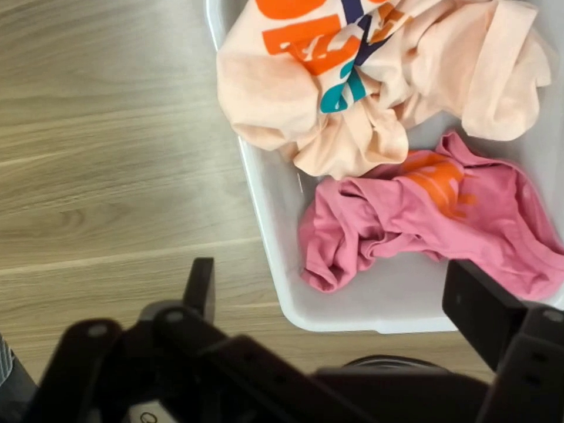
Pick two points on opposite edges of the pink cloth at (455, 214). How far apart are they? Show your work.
True size ≈ 22.3 cm
Edge pixels: (308, 208), (547, 218)
Apparent size = √((547 − 308)² + (218 − 208)²) = 239 px
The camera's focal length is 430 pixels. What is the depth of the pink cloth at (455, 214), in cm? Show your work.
Depth = focal length × true size ÷ apparent size = 430 × 22.3 ÷ 239 = 40.1 cm
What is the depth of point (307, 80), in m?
0.34
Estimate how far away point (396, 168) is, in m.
0.44
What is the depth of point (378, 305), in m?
0.46
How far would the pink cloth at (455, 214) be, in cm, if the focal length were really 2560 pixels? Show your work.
Depth = focal length × true size ÷ apparent size = 2560 × 22.3 ÷ 239 = 238.9 cm
